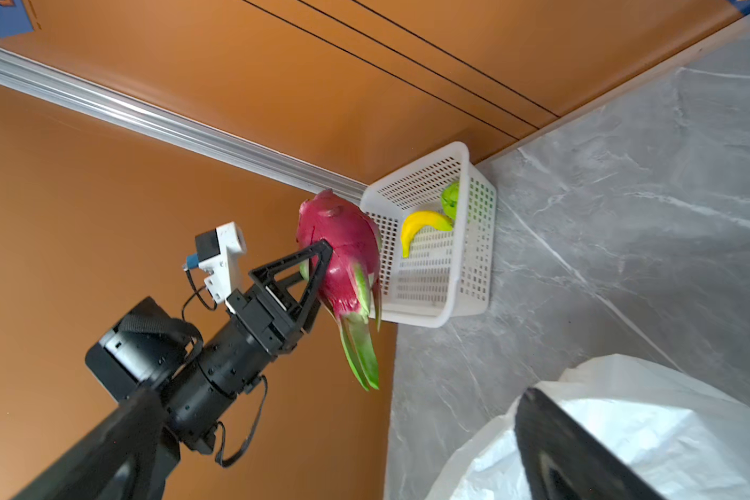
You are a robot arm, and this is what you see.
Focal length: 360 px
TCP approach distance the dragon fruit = 26 centimetres
